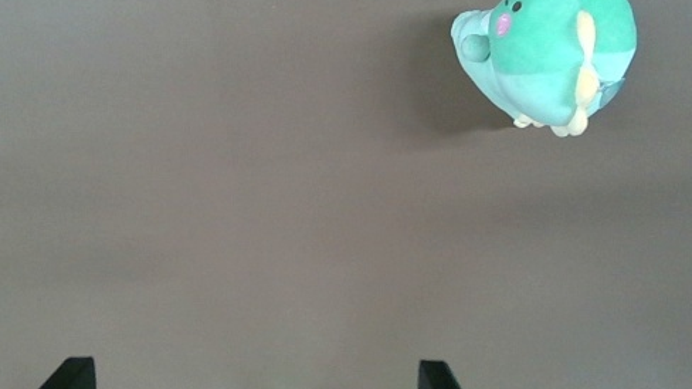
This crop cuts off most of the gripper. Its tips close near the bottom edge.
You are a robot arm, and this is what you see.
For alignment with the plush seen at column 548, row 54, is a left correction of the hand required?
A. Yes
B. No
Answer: B.
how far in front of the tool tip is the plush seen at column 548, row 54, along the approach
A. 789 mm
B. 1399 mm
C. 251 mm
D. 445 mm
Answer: C.
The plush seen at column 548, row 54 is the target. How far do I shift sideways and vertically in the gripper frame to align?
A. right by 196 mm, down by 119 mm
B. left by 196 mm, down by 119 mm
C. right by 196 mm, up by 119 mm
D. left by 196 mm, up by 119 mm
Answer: C.
